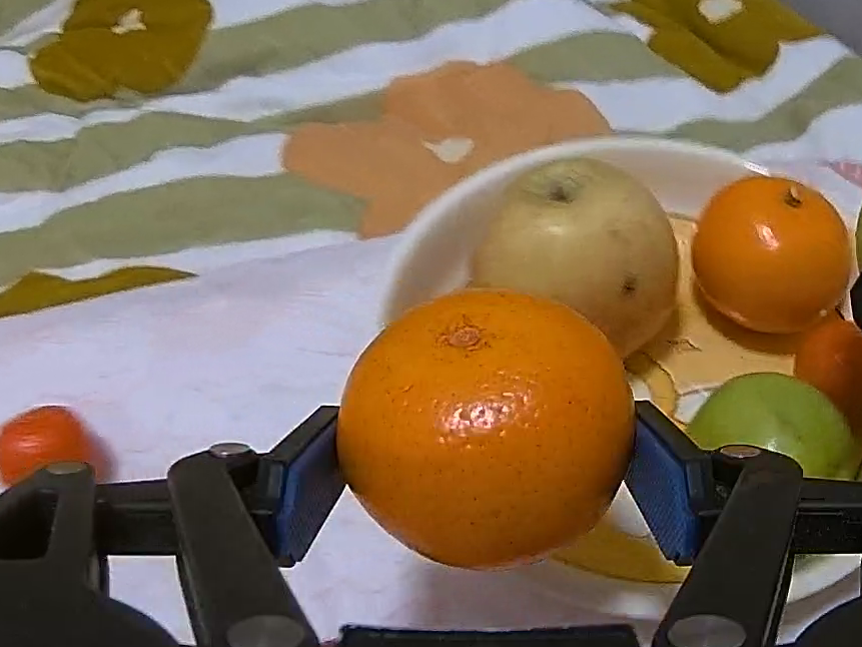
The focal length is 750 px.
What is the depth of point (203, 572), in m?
0.072
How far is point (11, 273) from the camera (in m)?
0.565
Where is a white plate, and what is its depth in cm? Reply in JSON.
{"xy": [427, 237], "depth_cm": 27.1}
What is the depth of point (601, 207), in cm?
23.0
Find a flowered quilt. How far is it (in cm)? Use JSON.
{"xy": [297, 55], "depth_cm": 72.4}
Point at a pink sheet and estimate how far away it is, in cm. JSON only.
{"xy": [148, 338], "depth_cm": 27.9}
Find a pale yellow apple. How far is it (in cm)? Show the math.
Position in the image: (580, 245)
Edge pixels: (493, 204), (677, 288)
Apparent size = sqrt((677 - 493)^2 + (288 - 204)^2) = 202 px
Real size: about 6.6 cm
Depth = focal length * real size / apparent size = 750 * 6.6 / 202 = 24.5 cm
